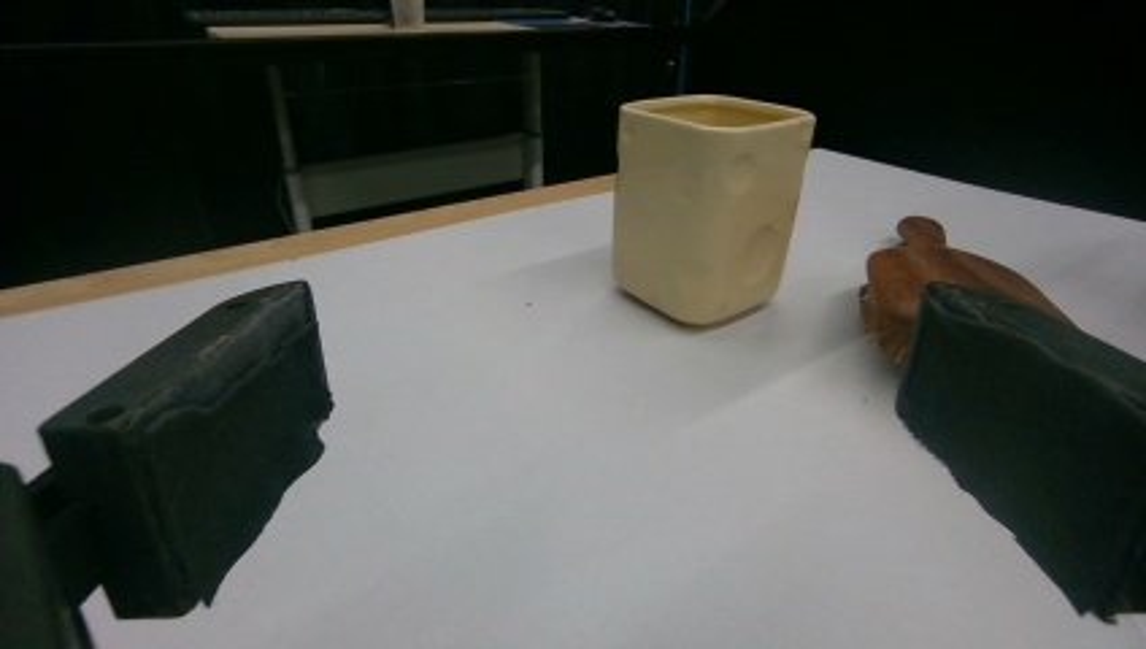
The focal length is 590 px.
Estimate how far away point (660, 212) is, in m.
0.307
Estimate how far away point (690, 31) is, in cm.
137.3
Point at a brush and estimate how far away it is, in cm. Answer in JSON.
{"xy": [909, 269], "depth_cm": 30.1}
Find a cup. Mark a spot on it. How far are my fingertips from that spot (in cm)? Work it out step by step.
Where the fingertips would meet: pixel (598, 299), depth ≈ 10.8 cm
Cup: pixel (709, 206), depth ≈ 28.6 cm
Forward = object depth - fingertip depth = 28.6 - 10.8 = 17.8 cm
Right of the fingertips ≈ 6.2 cm
Down from the fingertips ≈ -5.3 cm
Straight-line distance = √(forward² + right² + down²) = √(17.8² + 6.2² + (-5.3)²) = 19.6 cm
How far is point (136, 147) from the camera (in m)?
1.338
